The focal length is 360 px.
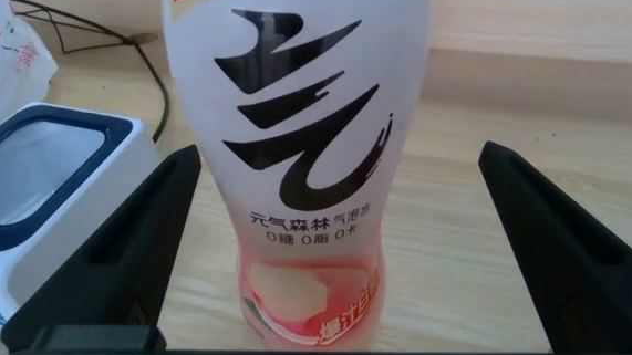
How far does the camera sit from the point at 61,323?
6.2 centimetres

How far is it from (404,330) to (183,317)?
118 mm

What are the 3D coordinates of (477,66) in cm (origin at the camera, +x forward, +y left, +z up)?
(39.3, -17.8, 12.2)

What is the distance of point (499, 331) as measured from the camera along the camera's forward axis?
0.185 metres

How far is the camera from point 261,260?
117 millimetres

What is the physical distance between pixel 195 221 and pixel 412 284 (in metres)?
0.145

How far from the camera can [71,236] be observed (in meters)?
0.174

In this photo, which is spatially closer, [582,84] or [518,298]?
[518,298]

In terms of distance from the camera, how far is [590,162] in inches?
10.92

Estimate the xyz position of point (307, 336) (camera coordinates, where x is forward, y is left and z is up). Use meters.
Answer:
(0.136, 0.003, -0.060)

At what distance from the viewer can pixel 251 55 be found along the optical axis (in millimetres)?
65

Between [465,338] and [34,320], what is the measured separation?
0.182 m

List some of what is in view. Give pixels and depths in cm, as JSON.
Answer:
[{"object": "pink bottle", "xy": [301, 137], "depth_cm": 7.6}, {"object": "scanner", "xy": [41, 181], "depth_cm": 18.5}]

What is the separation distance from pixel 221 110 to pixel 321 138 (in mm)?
22

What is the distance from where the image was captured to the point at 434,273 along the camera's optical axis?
0.693 feet

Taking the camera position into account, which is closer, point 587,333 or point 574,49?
point 587,333

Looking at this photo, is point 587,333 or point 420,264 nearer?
point 587,333

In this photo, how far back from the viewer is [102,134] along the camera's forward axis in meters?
0.206
